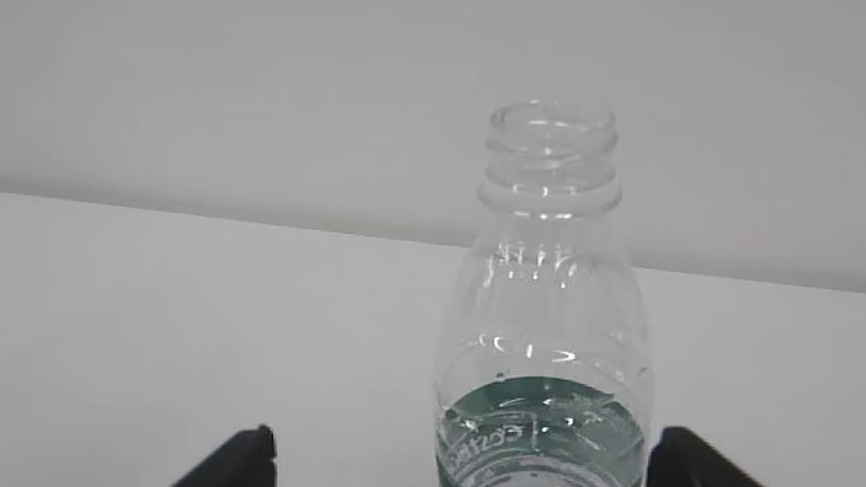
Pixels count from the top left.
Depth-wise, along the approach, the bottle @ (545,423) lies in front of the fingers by 5 centimetres.
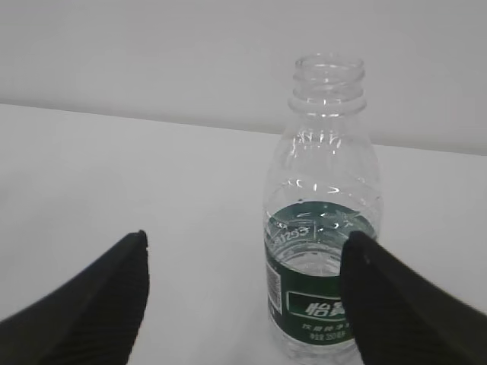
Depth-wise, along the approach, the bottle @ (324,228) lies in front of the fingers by 5 centimetres.
